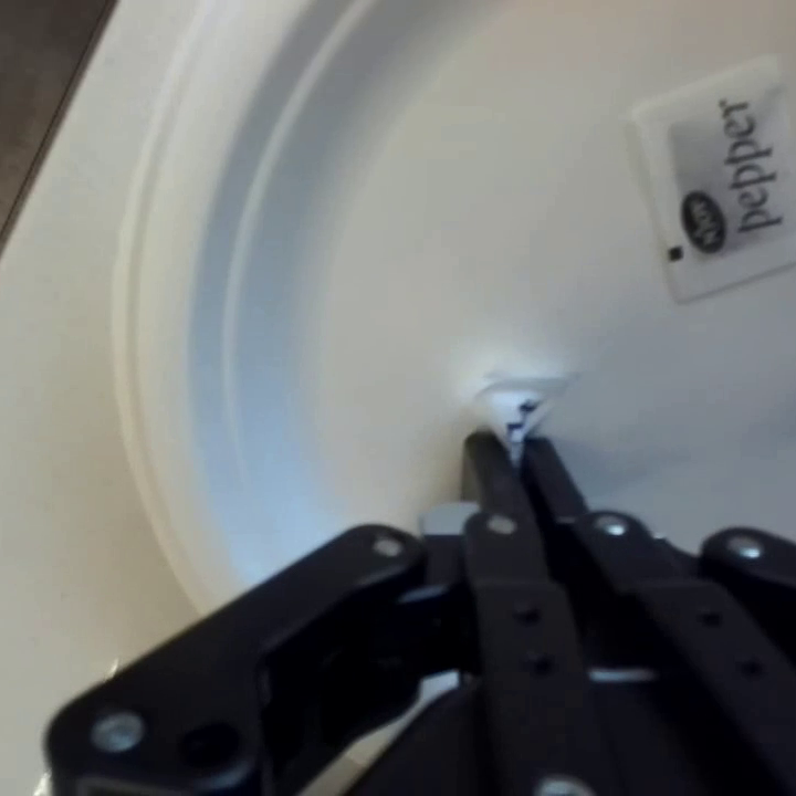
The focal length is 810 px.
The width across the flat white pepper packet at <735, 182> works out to 2.6 centimeters.
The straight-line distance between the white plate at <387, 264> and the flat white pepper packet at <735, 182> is 6.6 centimeters.
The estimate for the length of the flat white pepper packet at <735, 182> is 3.9 centimeters.
